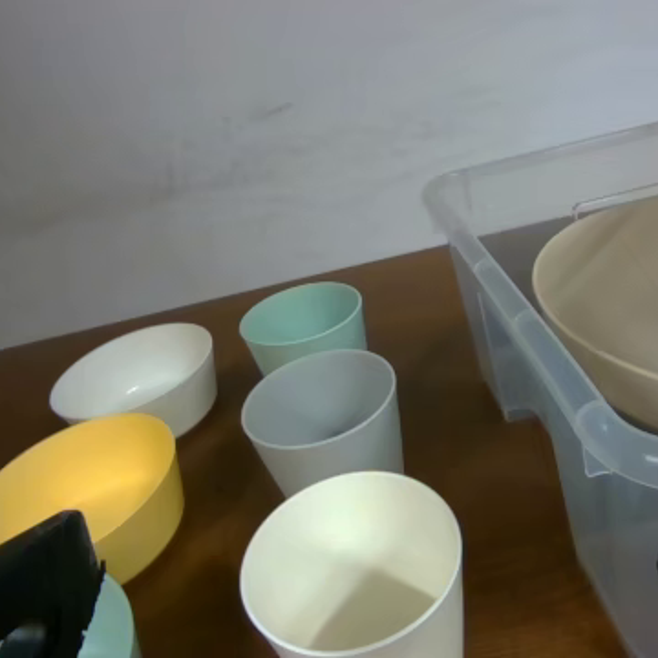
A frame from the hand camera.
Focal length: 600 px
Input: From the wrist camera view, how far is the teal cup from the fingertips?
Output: 0.311 m
